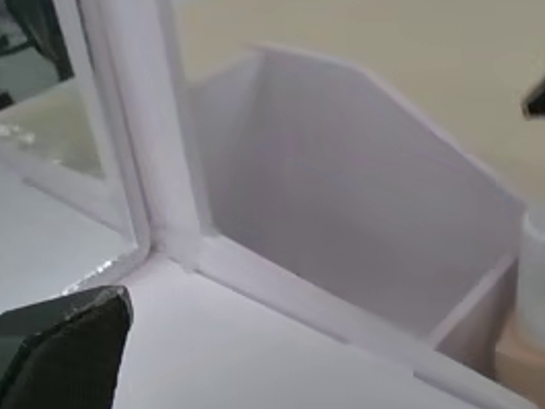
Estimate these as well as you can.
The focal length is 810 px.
> For point column 286, row 397 and point column 23, row 387, how much farther from the camera is the first? Use a full sentence.
The depth offset of point column 286, row 397 relative to point column 23, row 387 is 13 cm.
> Distance of point column 116, row 138 from the lens? Use a full sentence.
The depth of point column 116, row 138 is 23 cm.
> Work out how far point column 23, row 387 is from point column 286, row 397. Use a full sentence.
The direct distance between point column 23, row 387 and point column 286, row 397 works out to 14 cm.
> Point column 177, row 136 to point column 101, row 381, how far? Use a full sentence.
The actual distance between point column 177, row 136 and point column 101, row 381 is close to 14 cm.
> depth from camera for point column 177, row 136
Use a full sentence.
Point column 177, row 136 has a depth from the camera of 22 cm.
> Which is the closer of the two, point column 101, row 381 or point column 75, row 54? Use a full sentence.
Of the two, point column 101, row 381 and point column 75, row 54, the one nearest the camera is point column 101, row 381.
> Compute the depth of point column 537, row 288 in camera coordinates. Use a full sentence.
The picture puts point column 537, row 288 at a depth of 25 cm.
> So how far is point column 537, row 288 from point column 116, row 138? Use a full sentence.
Measured point to point, point column 537, row 288 and point column 116, row 138 are 14 cm apart.
